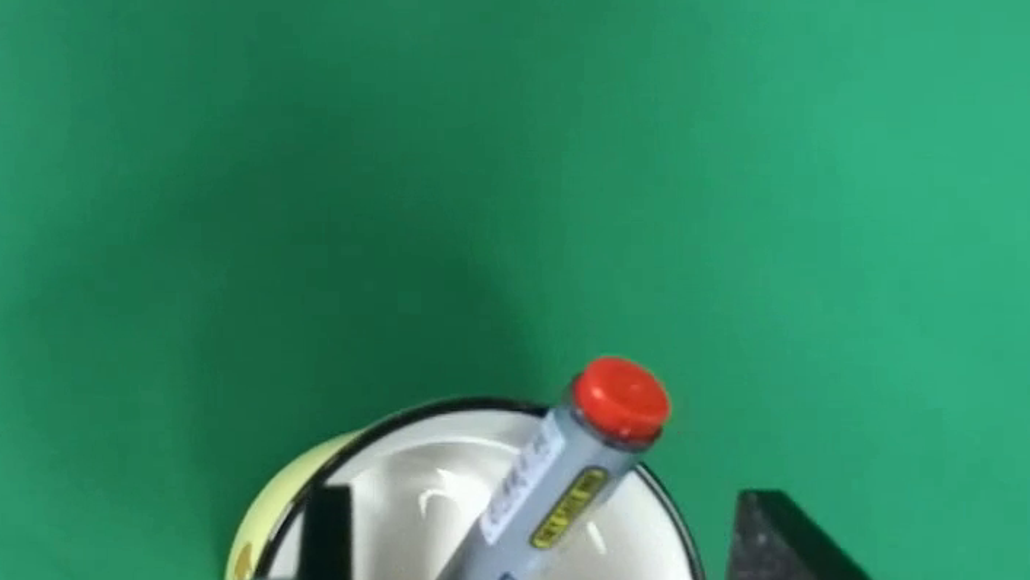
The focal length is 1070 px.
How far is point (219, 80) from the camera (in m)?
0.28
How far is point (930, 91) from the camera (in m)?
0.33
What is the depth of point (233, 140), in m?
0.28
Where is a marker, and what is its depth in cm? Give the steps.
Pixel: (593, 436)
Edges: (493, 495), (560, 548)
Span in pixels = sqrt((560 - 493)^2 + (548 - 495)^2) = 85 px
Real span: about 1.5 cm
Distance = focal length * real span / span in pixels = 1070 * 1.5 / 85 = 18.9 cm
